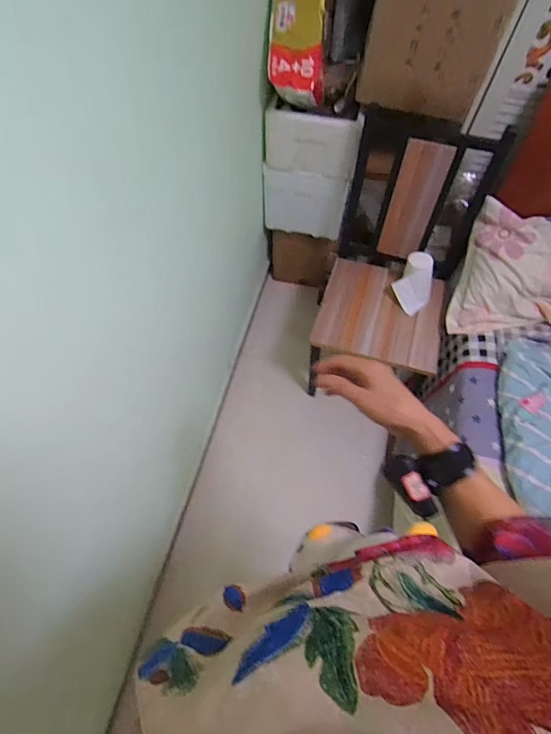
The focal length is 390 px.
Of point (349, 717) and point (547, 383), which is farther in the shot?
point (547, 383)

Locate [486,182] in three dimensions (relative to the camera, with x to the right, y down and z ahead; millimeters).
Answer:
(619, -540, 1153)

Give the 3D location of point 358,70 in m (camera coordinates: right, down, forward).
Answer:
(0.241, -0.860, 1.139)

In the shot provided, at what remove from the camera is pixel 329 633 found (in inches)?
9.64

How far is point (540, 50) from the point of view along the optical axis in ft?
3.317

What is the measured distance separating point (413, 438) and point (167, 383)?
99.1 cm

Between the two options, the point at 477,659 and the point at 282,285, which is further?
the point at 282,285

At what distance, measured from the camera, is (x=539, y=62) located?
3.400 feet

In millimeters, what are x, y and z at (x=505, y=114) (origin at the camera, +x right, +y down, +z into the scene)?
(614, -673, 1048)

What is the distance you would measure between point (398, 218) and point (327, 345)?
466 mm

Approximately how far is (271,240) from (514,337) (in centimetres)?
105.6

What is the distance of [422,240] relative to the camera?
4.147 feet

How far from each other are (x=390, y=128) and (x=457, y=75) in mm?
196

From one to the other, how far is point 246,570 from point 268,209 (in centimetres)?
130.1

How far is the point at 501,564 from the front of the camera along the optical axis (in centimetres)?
32.7

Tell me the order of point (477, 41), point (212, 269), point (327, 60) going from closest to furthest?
point (477, 41) < point (327, 60) < point (212, 269)

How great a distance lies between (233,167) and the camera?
4.396 feet

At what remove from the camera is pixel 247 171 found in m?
1.373

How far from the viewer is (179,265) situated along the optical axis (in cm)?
134.1

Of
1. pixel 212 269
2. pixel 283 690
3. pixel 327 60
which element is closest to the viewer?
pixel 283 690

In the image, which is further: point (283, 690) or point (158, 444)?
point (158, 444)

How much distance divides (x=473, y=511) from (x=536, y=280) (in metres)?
0.988

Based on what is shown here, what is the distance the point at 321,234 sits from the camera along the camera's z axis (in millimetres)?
1586
